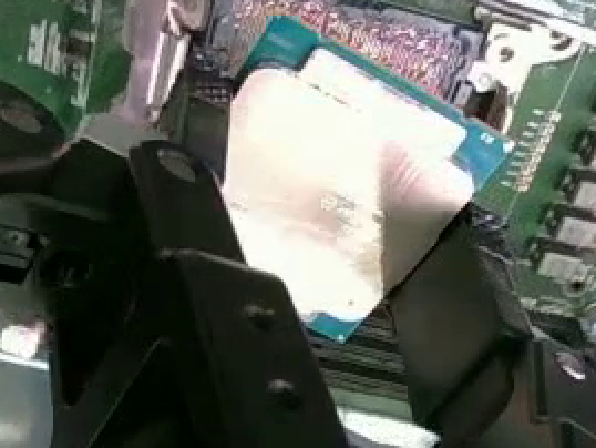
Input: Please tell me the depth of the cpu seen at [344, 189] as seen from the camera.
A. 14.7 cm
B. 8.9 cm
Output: A.
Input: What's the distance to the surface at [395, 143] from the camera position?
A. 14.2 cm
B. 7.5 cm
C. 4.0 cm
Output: A.
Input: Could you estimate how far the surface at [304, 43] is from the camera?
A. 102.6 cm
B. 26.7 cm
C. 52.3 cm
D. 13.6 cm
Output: D.
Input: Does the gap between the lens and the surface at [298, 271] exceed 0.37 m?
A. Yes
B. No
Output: B.
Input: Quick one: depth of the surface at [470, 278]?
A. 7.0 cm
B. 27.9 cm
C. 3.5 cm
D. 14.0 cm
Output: D.
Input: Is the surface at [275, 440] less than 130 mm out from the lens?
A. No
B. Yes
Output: B.
